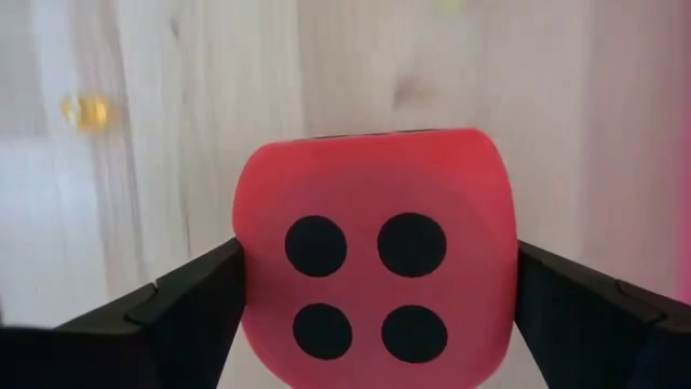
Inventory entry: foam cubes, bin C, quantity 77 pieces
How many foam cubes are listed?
The entry lists 77 pieces.

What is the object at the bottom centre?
It is a large red die with rounded corners, showing four dots.

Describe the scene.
A large red die with four dark dots on its visible face sits between two black gripper fingers. Behind it is a blurry, pale wood-look surface with a small shiny yellow-orange object at the upper left. A strip of pink runs along the right edge.

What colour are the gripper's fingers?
Black

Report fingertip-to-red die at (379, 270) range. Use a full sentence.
The red die at (379, 270) lies roughly 1.4 cm from the fingertips.

